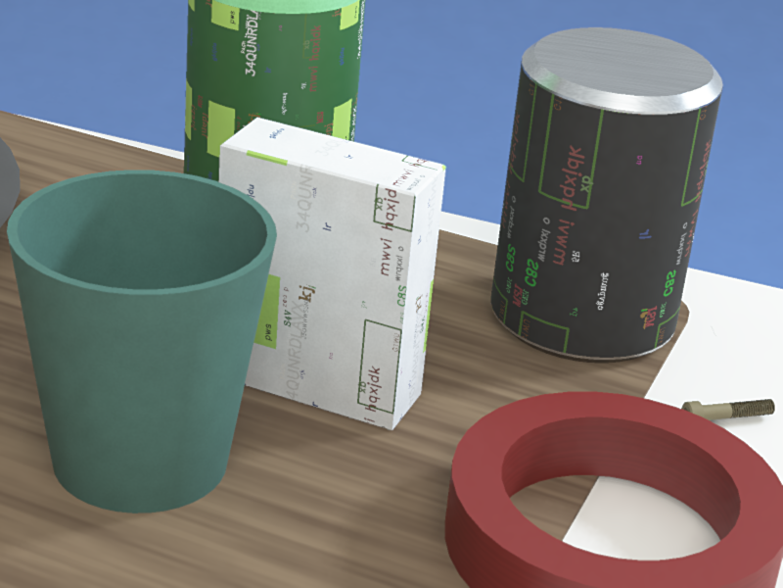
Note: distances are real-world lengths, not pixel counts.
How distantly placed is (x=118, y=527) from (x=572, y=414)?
0.155 meters

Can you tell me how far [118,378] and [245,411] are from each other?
3.80 inches

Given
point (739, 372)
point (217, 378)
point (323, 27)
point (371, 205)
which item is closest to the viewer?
point (217, 378)

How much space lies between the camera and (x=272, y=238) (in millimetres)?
527

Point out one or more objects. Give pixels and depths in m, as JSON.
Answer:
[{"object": "can", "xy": [603, 192], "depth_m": 0.608}, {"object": "box", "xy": [341, 268], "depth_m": 0.574}]

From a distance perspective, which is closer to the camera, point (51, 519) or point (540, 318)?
point (51, 519)

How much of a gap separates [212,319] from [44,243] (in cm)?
7.3

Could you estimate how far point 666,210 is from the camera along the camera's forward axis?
0.617 m

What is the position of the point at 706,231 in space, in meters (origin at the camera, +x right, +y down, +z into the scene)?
(0.394, -0.078, 2.129)

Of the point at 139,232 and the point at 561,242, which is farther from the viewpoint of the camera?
the point at 561,242

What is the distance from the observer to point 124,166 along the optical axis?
762 millimetres

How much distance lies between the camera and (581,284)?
0.628 meters

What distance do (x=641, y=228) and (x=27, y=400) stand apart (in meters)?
0.227

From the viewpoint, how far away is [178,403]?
52.0 cm

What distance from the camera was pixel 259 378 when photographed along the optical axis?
0.609m

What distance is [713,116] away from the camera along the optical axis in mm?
615

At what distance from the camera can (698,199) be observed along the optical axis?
63.2cm

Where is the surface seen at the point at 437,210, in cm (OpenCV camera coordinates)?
(1.6, -2.8, 57.7)
